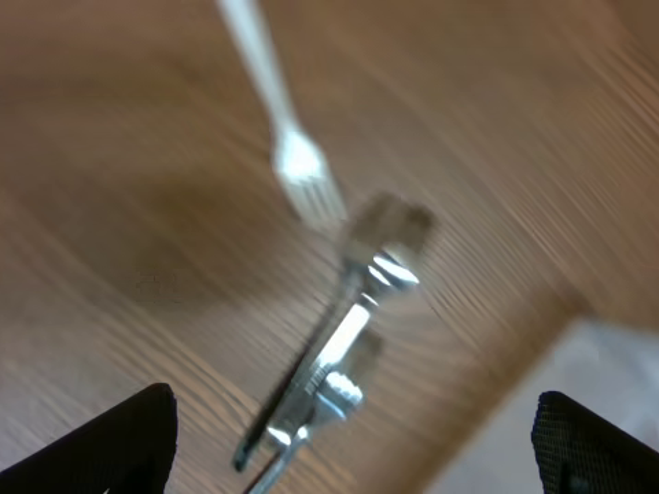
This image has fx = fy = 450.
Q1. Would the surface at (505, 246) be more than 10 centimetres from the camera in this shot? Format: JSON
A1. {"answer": true}

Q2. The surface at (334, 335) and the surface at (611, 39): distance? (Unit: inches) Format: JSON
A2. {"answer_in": 11.6}

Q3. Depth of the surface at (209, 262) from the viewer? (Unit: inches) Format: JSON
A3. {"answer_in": 10.9}

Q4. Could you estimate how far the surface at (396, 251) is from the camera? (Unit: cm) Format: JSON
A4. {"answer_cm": 29.7}

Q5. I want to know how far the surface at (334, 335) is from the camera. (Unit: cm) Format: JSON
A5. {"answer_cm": 29.4}

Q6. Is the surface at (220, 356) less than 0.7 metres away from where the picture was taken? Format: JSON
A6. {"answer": true}

